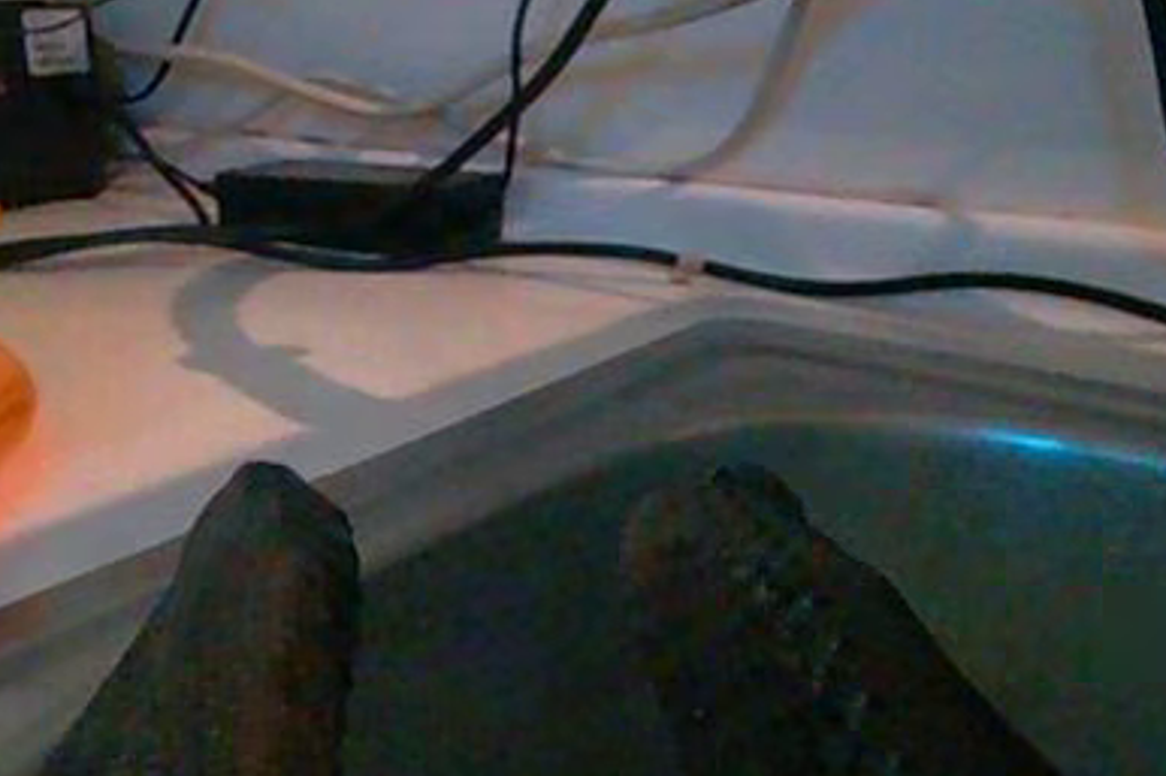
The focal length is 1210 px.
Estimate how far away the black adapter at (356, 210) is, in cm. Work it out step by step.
Physical size ≈ 3.9 cm
Endpoints: (353, 253), (360, 166)
Size in the image = √((360 - 353)² + (253 - 166)²) = 87 px
Depth = focal length · physical size / size in the image = 1210 · 3.9 / 87 = 54.2 cm
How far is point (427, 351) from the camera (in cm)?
40.1
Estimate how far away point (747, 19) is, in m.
0.439
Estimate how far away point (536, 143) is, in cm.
52.0
